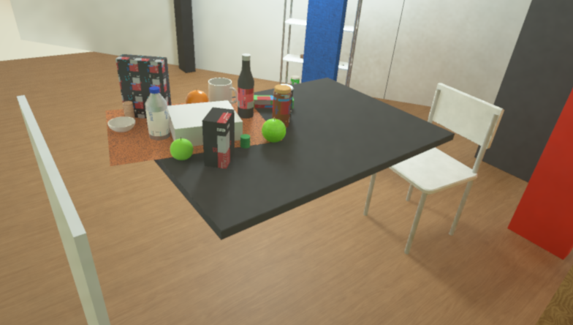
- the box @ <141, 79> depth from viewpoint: 128 centimetres
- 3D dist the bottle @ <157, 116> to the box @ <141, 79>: 19 centimetres
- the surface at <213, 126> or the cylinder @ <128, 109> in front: The surface at <213, 126>
